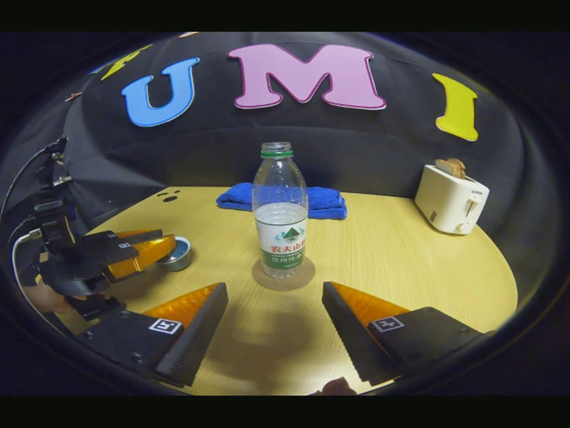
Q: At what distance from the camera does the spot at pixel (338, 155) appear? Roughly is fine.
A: ~0.47 m
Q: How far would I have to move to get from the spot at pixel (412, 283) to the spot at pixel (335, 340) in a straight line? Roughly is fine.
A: ~0.16 m
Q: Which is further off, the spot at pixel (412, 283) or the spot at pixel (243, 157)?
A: the spot at pixel (243, 157)
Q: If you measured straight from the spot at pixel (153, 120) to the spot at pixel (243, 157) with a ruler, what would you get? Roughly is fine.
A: ~0.37 m
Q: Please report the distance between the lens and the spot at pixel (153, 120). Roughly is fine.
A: ~0.36 m
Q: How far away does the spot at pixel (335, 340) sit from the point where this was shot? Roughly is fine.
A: ~0.14 m
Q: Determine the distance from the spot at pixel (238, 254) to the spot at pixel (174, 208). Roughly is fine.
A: ~0.30 m
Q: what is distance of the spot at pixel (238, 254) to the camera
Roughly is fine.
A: ~0.29 m
